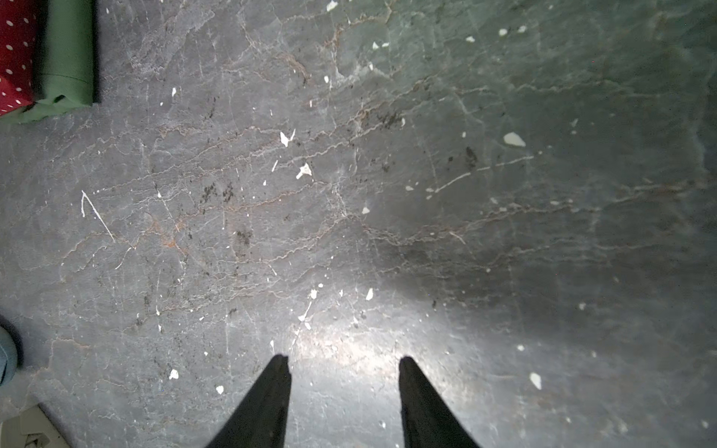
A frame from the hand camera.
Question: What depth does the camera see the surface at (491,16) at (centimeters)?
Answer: About 11.5 centimeters.

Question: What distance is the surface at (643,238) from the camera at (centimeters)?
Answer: About 10.1 centimeters.

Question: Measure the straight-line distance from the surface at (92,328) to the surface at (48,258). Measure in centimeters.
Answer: About 10.2 centimeters.

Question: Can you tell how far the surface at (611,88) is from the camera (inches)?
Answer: About 4.0 inches.

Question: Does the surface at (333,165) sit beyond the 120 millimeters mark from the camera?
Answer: Yes.

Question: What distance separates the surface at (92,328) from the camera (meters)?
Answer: About 0.251 meters.

